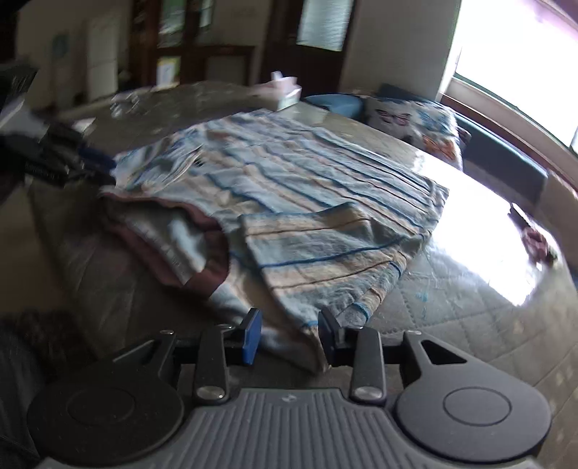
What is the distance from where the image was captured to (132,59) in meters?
3.11

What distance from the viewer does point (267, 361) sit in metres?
0.17

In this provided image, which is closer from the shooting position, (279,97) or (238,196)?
(238,196)

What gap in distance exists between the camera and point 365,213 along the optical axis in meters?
0.28

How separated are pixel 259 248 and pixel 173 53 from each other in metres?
3.01

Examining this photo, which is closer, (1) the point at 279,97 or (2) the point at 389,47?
(1) the point at 279,97

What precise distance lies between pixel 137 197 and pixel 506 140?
2231mm

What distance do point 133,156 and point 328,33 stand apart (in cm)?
256.5

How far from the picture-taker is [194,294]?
7.71 inches

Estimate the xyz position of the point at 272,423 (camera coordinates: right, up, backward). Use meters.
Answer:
(-0.003, -0.036, -0.047)

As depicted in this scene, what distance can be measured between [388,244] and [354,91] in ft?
6.13

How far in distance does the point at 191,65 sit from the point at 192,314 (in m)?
3.33

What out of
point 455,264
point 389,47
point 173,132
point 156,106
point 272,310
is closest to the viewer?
point 272,310

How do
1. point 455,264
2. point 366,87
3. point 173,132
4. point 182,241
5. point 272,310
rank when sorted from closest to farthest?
point 272,310, point 182,241, point 455,264, point 173,132, point 366,87

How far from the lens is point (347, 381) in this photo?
16.6cm

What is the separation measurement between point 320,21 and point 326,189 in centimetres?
262.1

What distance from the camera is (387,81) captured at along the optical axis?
5.411 feet

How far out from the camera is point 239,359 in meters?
0.09

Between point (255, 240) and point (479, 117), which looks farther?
point (479, 117)

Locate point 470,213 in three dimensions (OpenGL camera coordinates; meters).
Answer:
(0.319, 0.065, -0.389)

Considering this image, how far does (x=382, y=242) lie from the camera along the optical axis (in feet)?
0.86

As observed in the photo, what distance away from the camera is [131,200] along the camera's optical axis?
23.9 cm

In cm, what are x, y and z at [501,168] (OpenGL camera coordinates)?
(145.7, 56.3, -133.5)
